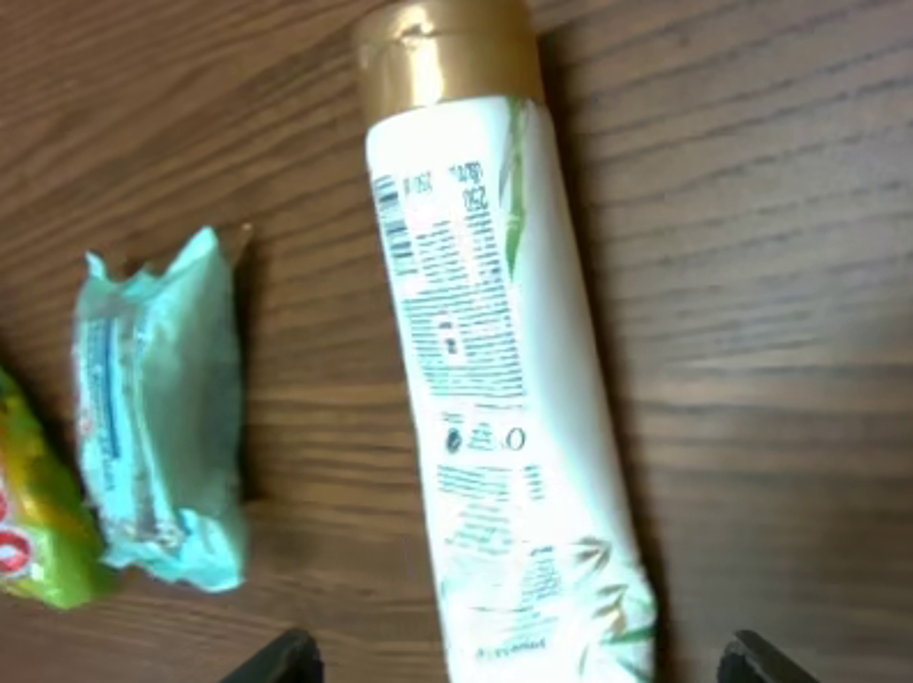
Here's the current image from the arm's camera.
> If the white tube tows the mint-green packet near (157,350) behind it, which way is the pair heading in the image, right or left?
right
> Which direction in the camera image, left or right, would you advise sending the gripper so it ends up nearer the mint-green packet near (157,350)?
left
